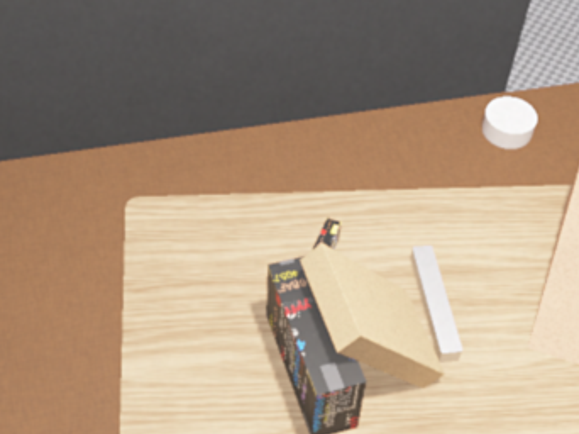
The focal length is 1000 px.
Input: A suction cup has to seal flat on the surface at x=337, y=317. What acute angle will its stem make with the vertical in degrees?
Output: roughly 42 deg
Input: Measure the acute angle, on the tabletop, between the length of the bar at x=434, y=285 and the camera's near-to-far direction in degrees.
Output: roughly 11 deg
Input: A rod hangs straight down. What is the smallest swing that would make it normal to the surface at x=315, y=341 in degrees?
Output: roughly 0 deg
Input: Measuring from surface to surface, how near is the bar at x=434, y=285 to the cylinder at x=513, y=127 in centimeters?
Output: roughly 17.3 cm
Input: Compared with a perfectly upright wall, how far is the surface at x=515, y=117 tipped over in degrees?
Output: roughly 90 deg
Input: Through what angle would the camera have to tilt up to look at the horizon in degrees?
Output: roughly 50 deg
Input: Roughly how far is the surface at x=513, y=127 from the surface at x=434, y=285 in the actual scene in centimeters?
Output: roughly 22.6 cm
